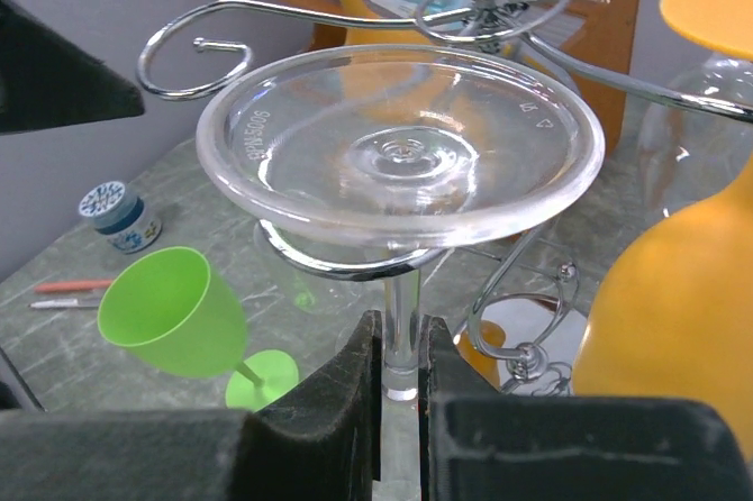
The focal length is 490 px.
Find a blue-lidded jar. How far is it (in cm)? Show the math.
Pixel: (117, 213)
Edge pixels: (104, 234), (139, 197)
Size in the image = √((139 - 104)² + (234 - 197)²) = 51 px
True size ≈ 6.1 cm
Depth = focal length × true size / size in the image = 490 × 6.1 / 51 = 58.6 cm
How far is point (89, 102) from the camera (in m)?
0.215
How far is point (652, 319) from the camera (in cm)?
16.5
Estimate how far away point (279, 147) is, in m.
0.102
